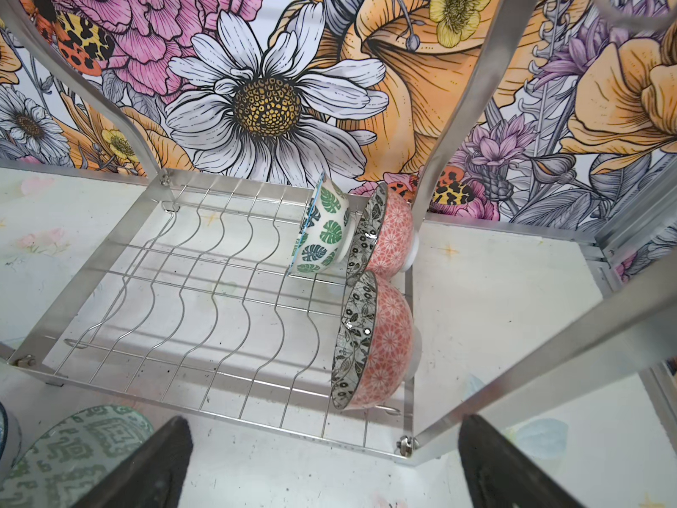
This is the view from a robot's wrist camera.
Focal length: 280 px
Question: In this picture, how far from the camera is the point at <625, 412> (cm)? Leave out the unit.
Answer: 31.4

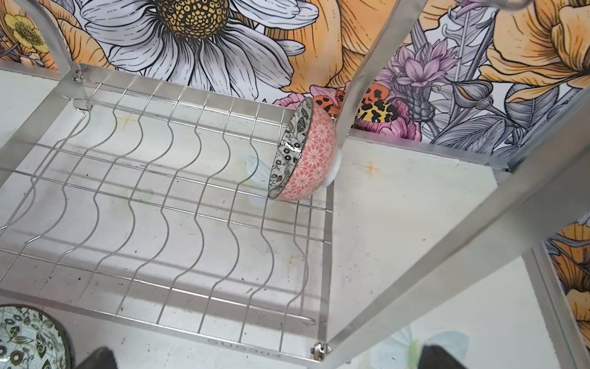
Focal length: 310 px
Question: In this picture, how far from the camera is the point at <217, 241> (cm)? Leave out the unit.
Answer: 36.4

